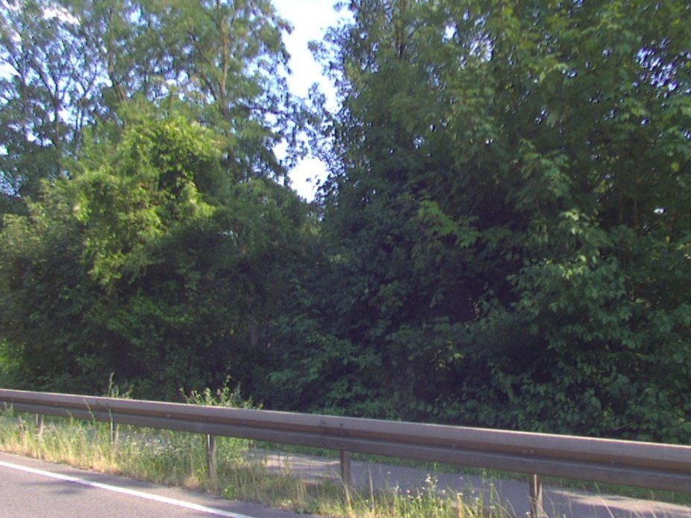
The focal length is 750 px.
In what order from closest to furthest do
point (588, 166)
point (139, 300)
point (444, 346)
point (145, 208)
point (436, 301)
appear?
point (588, 166) < point (444, 346) < point (436, 301) < point (145, 208) < point (139, 300)

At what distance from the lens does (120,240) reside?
14.7 meters

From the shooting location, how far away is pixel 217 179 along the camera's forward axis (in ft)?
50.1

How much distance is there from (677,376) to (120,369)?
11838 mm

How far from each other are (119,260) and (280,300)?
3.82 m

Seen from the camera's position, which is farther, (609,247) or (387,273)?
(387,273)

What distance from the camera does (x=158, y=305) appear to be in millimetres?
14656

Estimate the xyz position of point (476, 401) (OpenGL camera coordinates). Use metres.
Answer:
(1.78, -1.89, -10.01)

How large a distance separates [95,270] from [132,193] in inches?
101

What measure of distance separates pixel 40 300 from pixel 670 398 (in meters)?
14.2

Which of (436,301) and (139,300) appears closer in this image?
(436,301)

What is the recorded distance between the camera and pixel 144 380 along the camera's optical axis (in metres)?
16.5

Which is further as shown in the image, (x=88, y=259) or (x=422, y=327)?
(x=88, y=259)

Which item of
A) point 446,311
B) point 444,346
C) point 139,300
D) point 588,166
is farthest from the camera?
point 139,300

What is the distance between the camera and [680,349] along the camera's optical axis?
29.5 ft

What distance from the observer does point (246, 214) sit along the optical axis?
14157mm

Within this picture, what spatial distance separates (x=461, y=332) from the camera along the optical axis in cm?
1002

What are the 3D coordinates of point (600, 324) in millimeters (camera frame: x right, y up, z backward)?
(3242, -813, -9478)

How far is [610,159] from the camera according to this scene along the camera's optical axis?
9.62 meters

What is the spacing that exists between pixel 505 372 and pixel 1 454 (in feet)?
23.3

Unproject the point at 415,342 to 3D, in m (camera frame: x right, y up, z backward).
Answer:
(1.03, -1.20, -10.87)

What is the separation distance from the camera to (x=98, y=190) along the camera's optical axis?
45.0 feet

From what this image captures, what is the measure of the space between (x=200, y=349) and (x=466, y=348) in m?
7.11
